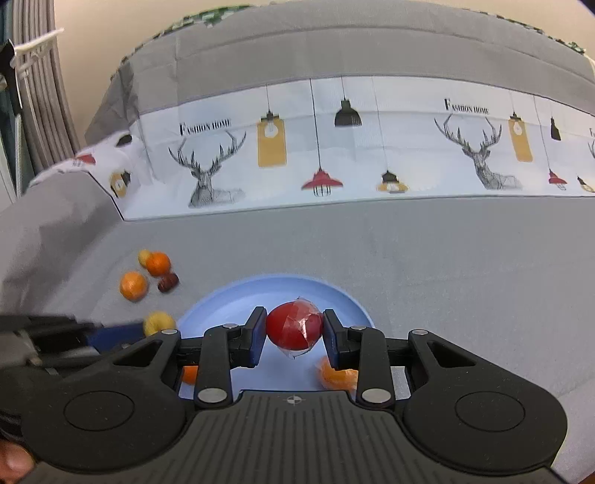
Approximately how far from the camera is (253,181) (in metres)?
0.56

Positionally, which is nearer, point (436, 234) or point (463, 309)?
point (463, 309)

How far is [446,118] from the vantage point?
19.95 inches

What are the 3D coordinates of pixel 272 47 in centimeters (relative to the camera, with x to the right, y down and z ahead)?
(-5.0, -45.3, 50.5)

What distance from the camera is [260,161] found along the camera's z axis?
22.33 inches

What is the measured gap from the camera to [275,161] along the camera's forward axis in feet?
1.85

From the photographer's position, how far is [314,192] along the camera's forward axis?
519 millimetres

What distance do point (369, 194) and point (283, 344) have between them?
1.363 ft

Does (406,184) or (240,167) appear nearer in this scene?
(406,184)

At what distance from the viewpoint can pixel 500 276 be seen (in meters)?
0.28

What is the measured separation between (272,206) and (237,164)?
151mm

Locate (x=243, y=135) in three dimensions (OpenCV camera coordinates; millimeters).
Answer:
(-115, -253, 574)

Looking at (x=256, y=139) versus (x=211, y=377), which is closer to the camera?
(x=211, y=377)

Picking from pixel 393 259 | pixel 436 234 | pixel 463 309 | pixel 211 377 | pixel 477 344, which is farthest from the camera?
pixel 436 234

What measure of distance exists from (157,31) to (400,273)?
3.093 feet

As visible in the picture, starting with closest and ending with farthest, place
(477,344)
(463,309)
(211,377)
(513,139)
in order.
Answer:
1. (211,377)
2. (477,344)
3. (463,309)
4. (513,139)

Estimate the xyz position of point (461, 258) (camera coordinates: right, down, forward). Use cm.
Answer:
(22.1, 1.0, 32.5)

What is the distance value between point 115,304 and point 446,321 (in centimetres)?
41.7

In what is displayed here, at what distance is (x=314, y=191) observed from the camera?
0.52 meters

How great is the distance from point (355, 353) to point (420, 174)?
1.693 feet

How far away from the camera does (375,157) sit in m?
0.54

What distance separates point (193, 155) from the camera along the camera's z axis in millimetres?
596

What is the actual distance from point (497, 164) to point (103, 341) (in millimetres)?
735
